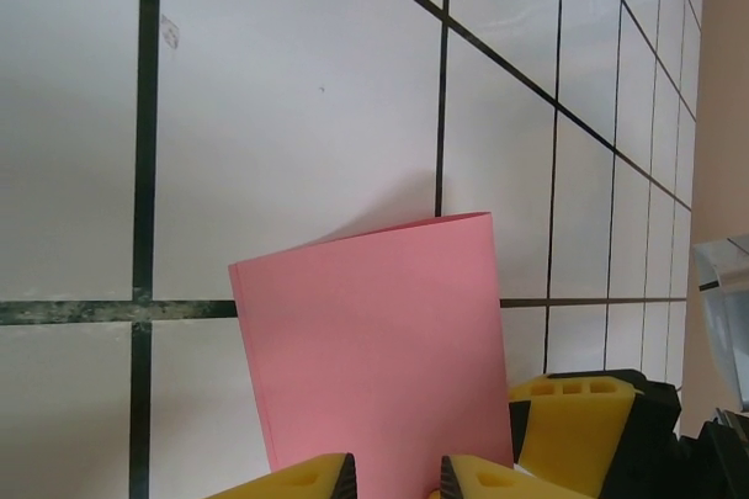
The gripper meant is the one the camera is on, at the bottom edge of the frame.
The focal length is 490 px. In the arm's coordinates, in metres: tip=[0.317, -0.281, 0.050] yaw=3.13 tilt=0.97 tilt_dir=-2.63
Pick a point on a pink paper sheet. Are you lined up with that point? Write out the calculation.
Pink paper sheet: at (371, 332)
Spot straight below the gripper: (265, 433)
Gap right in the picture ≈ 0.032 m
Gap up in the picture ≈ 0.022 m
Picture right, in the arm's axes = (cos(yaw), sin(yaw)) = (cos(3.13), sin(3.13)) = (-1.000, 0.012)
Picture up, in the arm's axes = (-sin(yaw), cos(yaw)) = (-0.012, -1.000)
Move = gap right × picture right + gap up × picture up = 0.032 × (-1.000, 0.012) + 0.022 × (-0.012, -1.000) = (-0.032, -0.022) m
Goal = tip + move = (0.317, -0.281) + (-0.032, -0.022) = (0.285, -0.303) m
Length of the move = √((-0.032)² + (-0.022)²) = 0.039 m
Lined up (within 0.02 m)? 0.039 ≥ 0.02, so no
